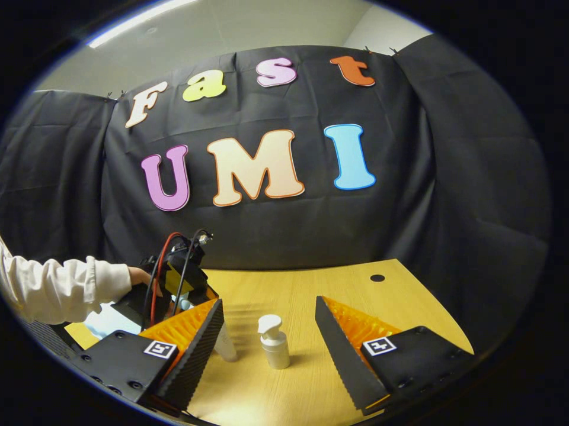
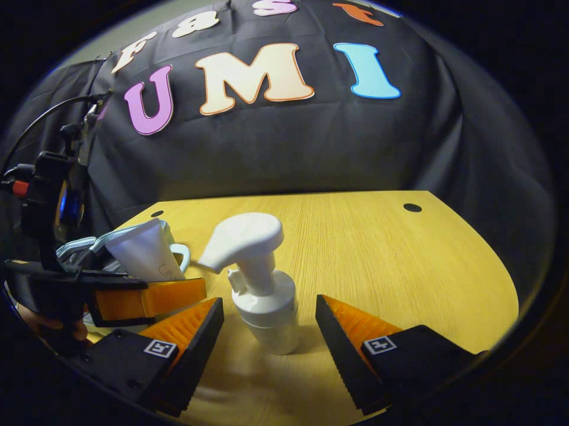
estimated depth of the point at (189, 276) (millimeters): 298
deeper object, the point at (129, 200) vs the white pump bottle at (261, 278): point at (129, 200)
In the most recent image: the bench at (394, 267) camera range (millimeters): 270
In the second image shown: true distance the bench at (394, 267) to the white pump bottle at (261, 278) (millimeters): 268
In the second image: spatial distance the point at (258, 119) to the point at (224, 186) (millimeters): 284
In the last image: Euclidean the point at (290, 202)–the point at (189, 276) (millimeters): 365
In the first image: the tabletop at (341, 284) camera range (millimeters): 604
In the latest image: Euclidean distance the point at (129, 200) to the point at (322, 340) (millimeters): 972
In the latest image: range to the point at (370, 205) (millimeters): 486
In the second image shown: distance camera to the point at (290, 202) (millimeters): 556
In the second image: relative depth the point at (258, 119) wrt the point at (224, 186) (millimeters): -120
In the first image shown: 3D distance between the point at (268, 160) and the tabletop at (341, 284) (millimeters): 587
